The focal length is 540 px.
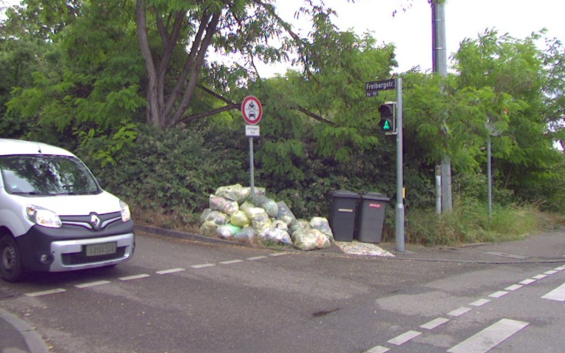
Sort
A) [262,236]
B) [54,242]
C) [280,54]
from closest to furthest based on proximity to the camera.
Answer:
[54,242]
[262,236]
[280,54]

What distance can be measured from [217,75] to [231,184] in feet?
11.1

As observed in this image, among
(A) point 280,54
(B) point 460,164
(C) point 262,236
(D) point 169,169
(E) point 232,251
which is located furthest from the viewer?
(B) point 460,164

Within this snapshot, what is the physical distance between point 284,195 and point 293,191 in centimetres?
37

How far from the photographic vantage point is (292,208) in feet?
37.7

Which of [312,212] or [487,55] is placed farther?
[487,55]

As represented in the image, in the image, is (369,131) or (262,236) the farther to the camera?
(369,131)

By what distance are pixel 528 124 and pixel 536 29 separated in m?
4.52

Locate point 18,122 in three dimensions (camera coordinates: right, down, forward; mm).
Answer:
(-9571, -1901, 18374)

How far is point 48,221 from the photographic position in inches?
257

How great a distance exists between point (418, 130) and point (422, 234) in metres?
2.48

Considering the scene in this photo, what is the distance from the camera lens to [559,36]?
63.3 ft

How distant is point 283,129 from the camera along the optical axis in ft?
41.5

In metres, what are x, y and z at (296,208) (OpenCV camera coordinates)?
(0.27, 0.69, 12.44)

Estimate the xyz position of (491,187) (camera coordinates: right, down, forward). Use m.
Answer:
(6.43, 0.32, 18.61)

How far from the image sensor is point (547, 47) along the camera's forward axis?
756 inches

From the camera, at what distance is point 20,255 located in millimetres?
6389

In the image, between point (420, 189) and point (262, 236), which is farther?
point (420, 189)

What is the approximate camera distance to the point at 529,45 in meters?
20.3

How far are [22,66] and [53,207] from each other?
588 inches

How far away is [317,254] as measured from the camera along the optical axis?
10.0 meters

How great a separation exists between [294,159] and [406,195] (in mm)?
2808

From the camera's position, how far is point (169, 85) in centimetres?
1450
